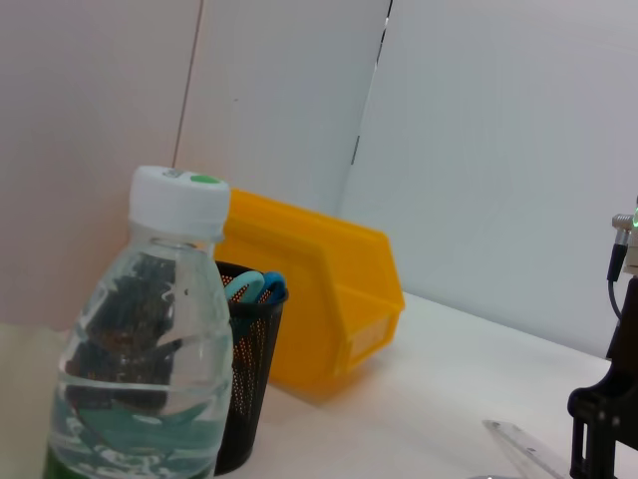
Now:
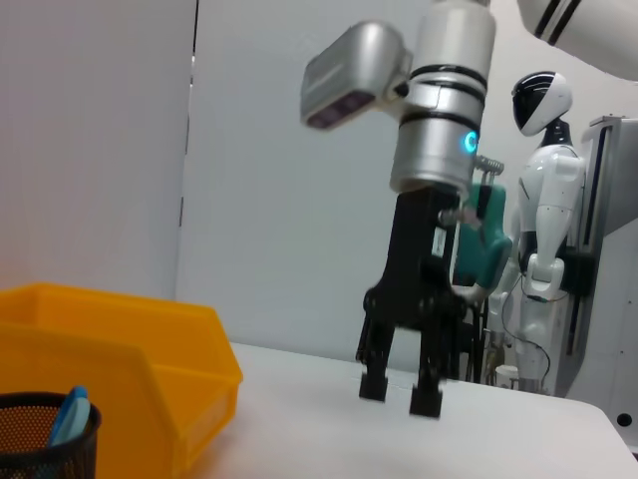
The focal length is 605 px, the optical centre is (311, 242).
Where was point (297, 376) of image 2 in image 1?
[450, 327]
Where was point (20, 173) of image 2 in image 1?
[229, 79]
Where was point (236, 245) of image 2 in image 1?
[405, 190]
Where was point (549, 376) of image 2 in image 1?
out of view
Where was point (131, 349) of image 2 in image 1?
[313, 248]
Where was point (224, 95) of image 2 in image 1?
[419, 35]
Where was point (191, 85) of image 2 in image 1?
[387, 22]
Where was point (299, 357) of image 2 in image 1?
[452, 312]
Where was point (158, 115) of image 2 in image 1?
[352, 47]
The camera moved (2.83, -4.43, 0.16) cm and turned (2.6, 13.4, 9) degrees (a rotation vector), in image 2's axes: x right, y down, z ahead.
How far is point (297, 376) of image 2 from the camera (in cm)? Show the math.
Match in image 1: (450, 327)
Lens distortion: small
With the camera's turn undone = (450, 327) rotated by (-2.6, -13.4, -9) degrees = (320, 341)
Disparity in y = 341 - 376 = -35 px
Pixels from centre = 341 - 242 = 99 px
Depth = (focal length · move down - pixels from centre · move ahead) / disparity = (605 · (-4.43) - 99 · 0.16) / (-35) = (-2680.15 - 15.84) / (-35) = -2695.99 / (-35) = 77.0 cm
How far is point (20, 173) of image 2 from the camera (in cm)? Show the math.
Match in image 1: (229, 79)
Lens distortion: small
With the camera's turn undone = (229, 79) rotated by (-2.6, -13.4, -9) degrees = (55, 125)
Disparity in y = 125 - 173 = -48 px
Pixels from centre = 125 - 242 = -117 px
Depth = (focal length · move down - pixels from centre · move ahead) / disparity = (605 · (-4.43) - (-117) · 0.16) / (-48) = (-2680.15 - (-18.72)) / (-48) = -2661.43 / (-48) = 55.4 cm
